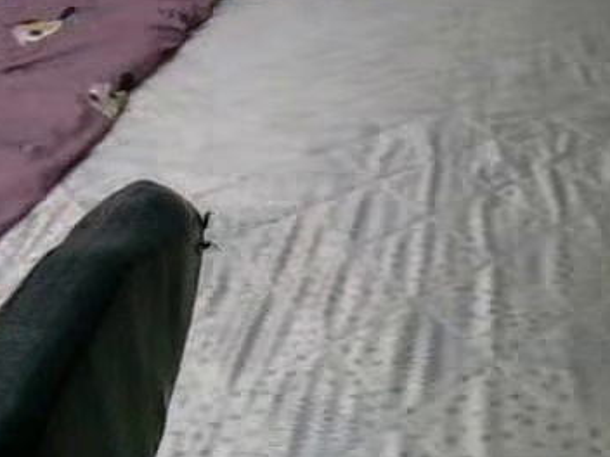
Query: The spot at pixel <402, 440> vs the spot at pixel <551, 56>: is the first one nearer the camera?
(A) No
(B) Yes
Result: (B) Yes
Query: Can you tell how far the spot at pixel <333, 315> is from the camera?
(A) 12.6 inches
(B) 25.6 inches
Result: (B) 25.6 inches
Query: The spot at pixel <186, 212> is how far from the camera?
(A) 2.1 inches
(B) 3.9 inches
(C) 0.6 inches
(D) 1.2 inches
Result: (B) 3.9 inches
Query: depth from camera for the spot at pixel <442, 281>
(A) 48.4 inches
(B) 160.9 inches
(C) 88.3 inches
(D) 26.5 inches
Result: (D) 26.5 inches
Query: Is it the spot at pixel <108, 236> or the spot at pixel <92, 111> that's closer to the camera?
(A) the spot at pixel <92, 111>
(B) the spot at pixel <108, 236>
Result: (B) the spot at pixel <108, 236>
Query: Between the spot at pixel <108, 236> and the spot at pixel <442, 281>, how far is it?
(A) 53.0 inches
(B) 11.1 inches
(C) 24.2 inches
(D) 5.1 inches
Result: (C) 24.2 inches
